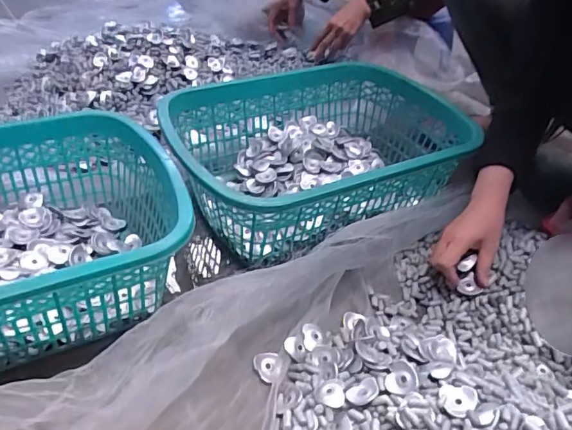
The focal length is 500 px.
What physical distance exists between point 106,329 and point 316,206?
1.002 ft

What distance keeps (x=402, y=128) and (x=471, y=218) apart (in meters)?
0.309

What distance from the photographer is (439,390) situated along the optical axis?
51.7 cm

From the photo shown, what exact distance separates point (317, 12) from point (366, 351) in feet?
3.562

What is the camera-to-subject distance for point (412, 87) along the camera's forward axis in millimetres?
842

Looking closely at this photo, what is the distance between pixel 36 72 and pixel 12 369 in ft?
2.749

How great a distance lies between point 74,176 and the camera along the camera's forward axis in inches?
30.10

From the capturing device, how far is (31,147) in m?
0.718

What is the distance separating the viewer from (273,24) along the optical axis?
53.13 inches

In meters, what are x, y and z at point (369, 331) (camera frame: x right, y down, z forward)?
(0.104, 0.146, 0.628)

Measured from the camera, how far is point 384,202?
2.467ft

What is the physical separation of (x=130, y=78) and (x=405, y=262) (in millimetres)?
633

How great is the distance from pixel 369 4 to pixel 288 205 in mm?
704

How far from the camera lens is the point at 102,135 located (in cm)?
73.0

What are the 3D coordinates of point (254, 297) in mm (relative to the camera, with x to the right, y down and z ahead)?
(-37, 96, 586)

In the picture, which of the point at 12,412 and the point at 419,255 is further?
the point at 419,255

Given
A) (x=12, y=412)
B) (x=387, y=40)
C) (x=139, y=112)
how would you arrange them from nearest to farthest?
(x=12, y=412) → (x=139, y=112) → (x=387, y=40)

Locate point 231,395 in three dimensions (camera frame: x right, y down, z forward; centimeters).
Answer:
(-6.1, 20.2, 56.2)

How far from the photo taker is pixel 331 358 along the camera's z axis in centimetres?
59.4

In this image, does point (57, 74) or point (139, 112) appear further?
point (57, 74)

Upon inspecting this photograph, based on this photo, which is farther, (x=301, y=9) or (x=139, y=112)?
(x=301, y=9)

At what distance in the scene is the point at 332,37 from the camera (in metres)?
1.159

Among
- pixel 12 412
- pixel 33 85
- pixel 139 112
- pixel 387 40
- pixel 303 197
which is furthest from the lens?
pixel 387 40
